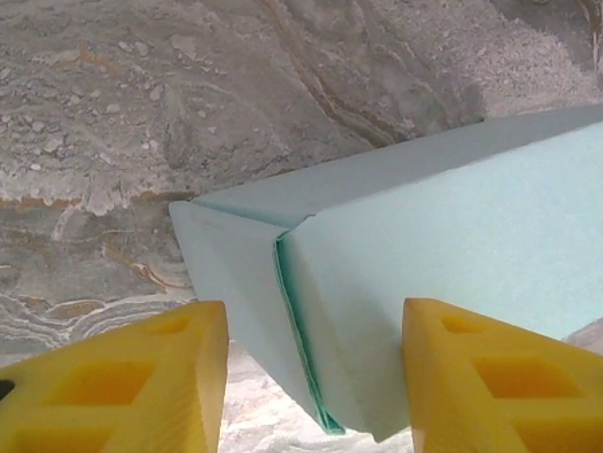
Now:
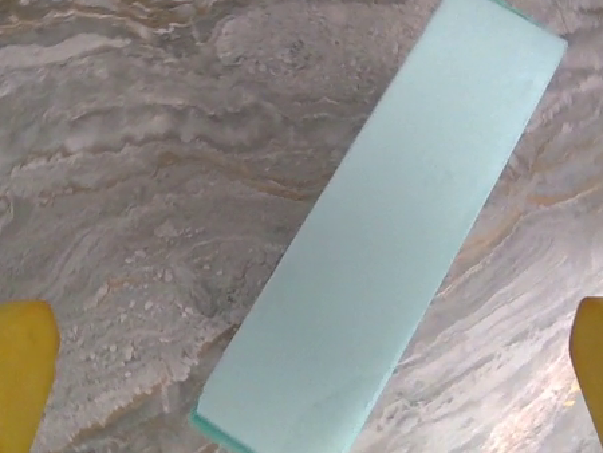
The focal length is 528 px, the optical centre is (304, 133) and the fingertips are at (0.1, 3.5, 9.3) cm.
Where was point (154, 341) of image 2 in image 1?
[93, 151]
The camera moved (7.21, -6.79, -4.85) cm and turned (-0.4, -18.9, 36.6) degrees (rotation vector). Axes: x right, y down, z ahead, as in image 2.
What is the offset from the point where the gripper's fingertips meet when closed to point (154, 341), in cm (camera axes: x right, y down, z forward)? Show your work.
Same point in image 1: (93, 151)
Lens distortion: small
With the camera's turn undone = (93, 151) rotated by (0.4, 18.9, -36.6) degrees = (314, 209)
Disparity in x = 314 - 154 = 160 px
Pixels from centre = 314 - 304 = 10 px
Depth = (focal length * move right - pixels from centre * move ahead) / disparity = (528 * 7.21 - 10 * (-4.85)) / 160 = (3806.88 - (-48.5)) / 160 = 3855.38 / 160 = 24.1 cm
Right of the camera = (x - centre x) * depth / focal length = (154 - 304) * 24.1 / 528 = -6.8 cm
Down from the camera = (y - centre y) * depth / focal length = (341 - 133) * 24.1 / 528 = 9.5 cm
Offset = (right, down, depth) - fingertips = (-6.8, 9.5, 24.1) - (0.1, 3.5, 9.3) = (-6.9, 6.0, 14.8) cm
If I closed now, would that point be between the fingertips? no
